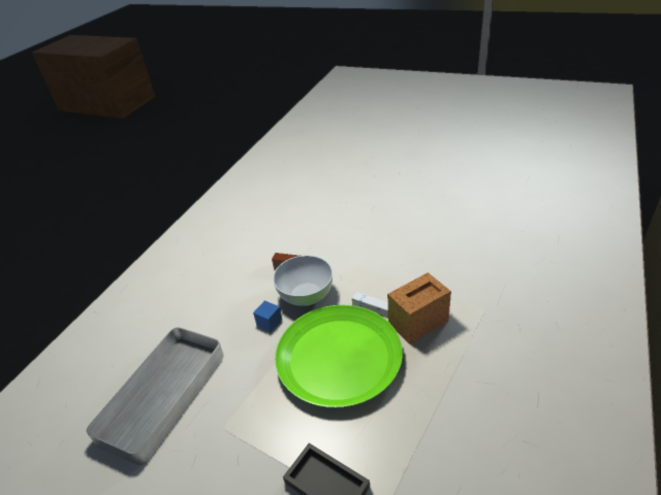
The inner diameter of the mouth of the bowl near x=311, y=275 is 84 mm.
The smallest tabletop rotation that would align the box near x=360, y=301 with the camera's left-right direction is 30°.
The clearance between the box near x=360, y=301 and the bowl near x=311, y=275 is 34 mm.
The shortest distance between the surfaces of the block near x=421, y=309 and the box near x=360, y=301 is 7 mm.
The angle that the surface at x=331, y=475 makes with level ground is 0°.
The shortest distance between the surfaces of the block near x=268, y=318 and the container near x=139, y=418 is 62 mm.
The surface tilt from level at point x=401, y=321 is 90°.
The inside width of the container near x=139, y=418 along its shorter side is 77 mm.
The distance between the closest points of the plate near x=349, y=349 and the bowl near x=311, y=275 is 11 mm.
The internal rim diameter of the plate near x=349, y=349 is 162 mm.
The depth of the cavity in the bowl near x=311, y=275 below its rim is 38 mm.
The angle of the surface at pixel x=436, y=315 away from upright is 0°.
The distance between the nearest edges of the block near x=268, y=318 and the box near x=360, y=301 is 103 mm.
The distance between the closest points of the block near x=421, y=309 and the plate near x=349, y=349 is 7 mm.
